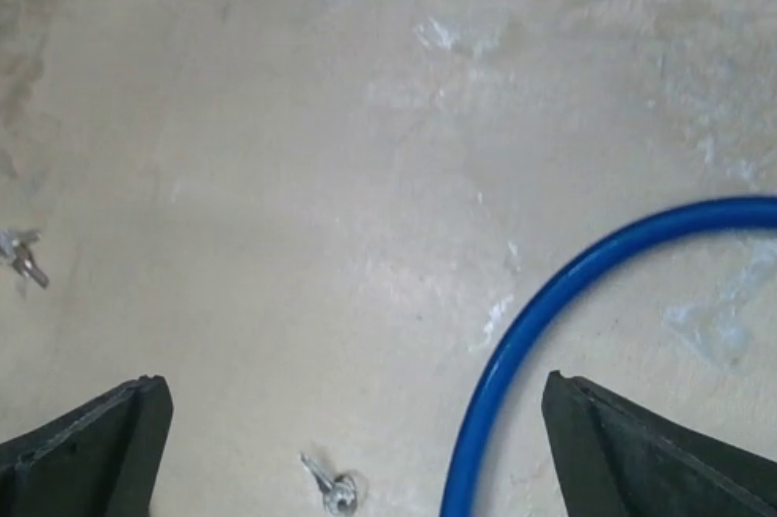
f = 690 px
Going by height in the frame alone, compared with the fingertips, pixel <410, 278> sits higher.
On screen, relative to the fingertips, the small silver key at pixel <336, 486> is lower.
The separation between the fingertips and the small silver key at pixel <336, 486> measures 195 mm.
